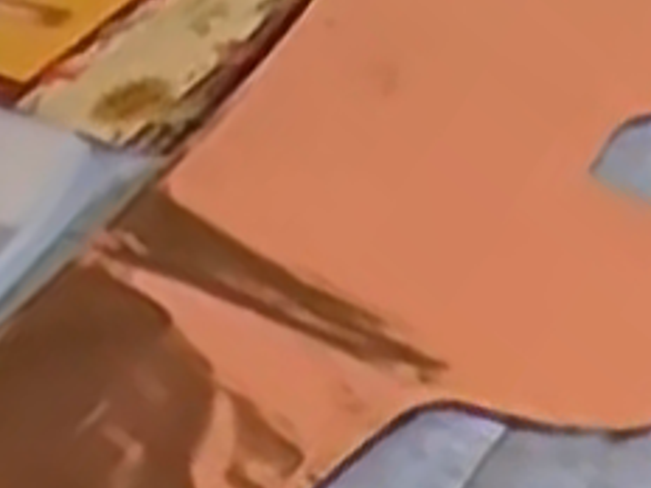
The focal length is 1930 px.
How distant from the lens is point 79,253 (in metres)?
0.597

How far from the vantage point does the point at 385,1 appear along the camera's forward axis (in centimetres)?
68.4

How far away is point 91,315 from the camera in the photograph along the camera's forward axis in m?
0.580

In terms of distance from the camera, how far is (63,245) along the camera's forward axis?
59.9cm

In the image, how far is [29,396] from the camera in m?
0.553

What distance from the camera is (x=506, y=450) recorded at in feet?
1.714

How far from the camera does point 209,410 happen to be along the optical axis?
54.4cm

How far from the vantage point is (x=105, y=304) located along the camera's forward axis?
584mm

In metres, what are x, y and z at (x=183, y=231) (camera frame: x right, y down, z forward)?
(-0.044, -0.004, 0.606)

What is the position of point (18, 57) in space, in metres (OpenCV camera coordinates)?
(-0.106, -0.065, 0.679)

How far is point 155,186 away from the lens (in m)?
0.617
